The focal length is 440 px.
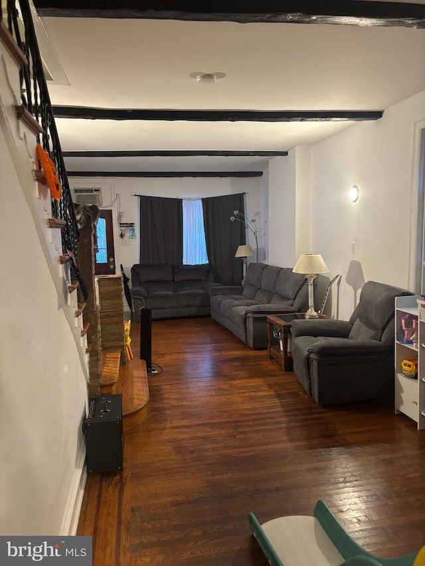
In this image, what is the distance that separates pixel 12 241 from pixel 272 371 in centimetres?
345

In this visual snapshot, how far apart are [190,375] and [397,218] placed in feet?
8.06

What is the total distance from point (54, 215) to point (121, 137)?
2.99m

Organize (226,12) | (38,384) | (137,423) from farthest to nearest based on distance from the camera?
(137,423), (226,12), (38,384)

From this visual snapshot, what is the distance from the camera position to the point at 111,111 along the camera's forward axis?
3.83 meters

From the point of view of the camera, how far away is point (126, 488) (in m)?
2.53

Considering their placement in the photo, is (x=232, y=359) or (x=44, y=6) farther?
(x=232, y=359)

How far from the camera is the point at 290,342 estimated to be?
450 cm

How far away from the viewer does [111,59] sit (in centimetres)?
272

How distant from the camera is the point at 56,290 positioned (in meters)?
2.16

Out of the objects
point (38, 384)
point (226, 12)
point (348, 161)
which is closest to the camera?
point (38, 384)

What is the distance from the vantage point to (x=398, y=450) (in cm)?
288

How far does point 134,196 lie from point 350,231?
4331 millimetres

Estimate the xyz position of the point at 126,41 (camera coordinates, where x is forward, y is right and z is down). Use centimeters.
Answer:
(247, -48, -136)

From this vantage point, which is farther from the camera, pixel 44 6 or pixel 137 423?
pixel 137 423

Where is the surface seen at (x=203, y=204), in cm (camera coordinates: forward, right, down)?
(809, -17, -144)

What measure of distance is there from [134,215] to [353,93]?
5115 millimetres

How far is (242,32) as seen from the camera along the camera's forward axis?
7.83 feet

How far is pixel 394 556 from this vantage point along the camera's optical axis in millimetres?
1953

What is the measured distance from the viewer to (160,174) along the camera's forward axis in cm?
766

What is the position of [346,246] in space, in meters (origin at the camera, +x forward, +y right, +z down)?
(4.97, 1.51, -0.41)

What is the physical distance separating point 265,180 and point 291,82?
482 centimetres

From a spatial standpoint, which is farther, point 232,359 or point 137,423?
point 232,359
